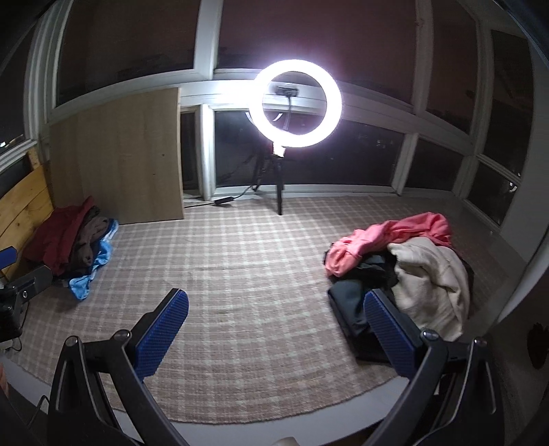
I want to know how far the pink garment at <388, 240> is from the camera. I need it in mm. 455 millimeters
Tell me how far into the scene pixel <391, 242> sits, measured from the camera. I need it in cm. 46.0 centimeters
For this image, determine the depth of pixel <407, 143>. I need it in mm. 735 millimeters
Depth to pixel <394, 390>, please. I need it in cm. 23.6 centimeters
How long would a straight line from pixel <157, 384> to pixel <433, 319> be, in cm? 50.0 centimeters
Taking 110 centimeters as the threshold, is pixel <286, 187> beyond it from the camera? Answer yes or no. No
